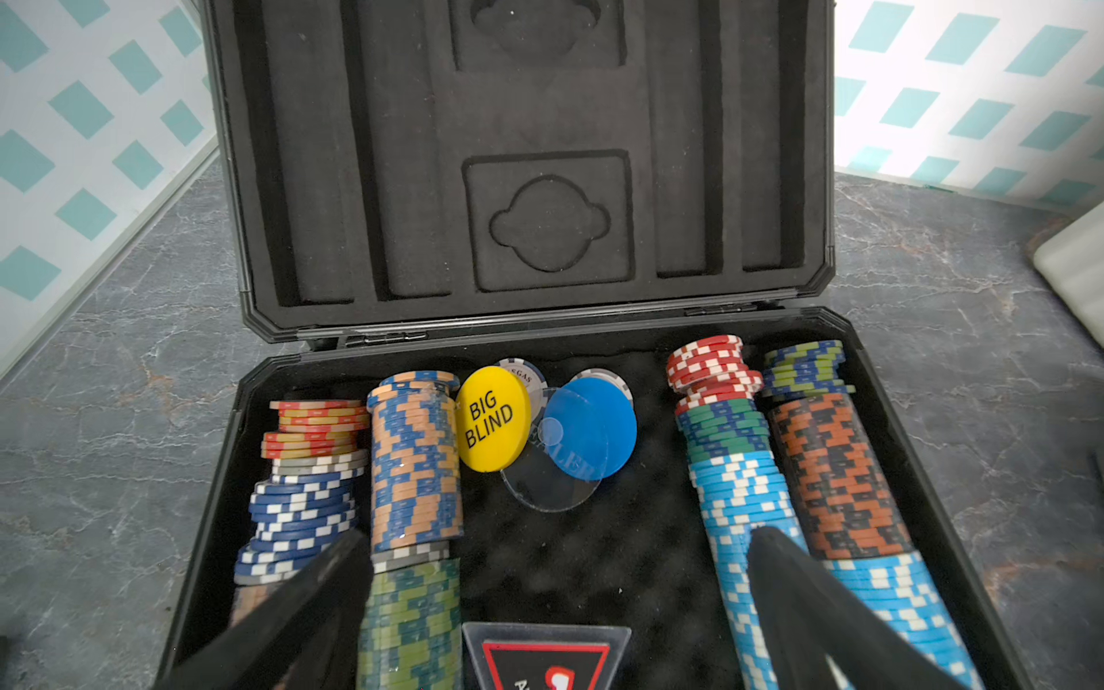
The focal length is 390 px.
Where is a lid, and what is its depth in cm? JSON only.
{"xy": [485, 161], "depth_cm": 20.9}
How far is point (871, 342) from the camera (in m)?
0.270
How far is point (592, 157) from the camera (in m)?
0.215
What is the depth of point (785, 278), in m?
0.225
